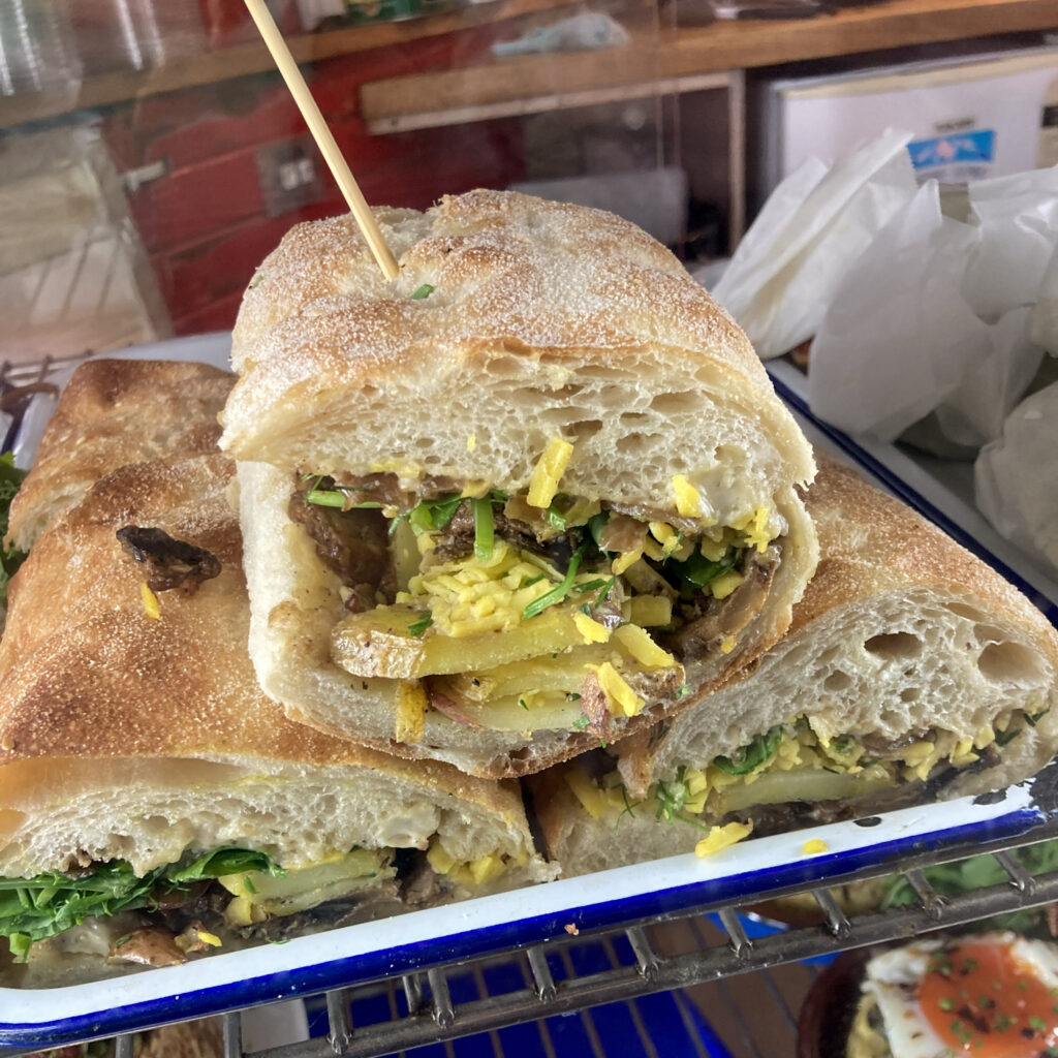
(1) Determine whether the sandwich at x=503, y=484 is narrower than 4.8 cm. Write 1 for yes and 0 for no.
Solution: 0
(2) Quick question, how long is the sliced potato at x=437, y=650 in centimetres?
Solution: 4.5 cm
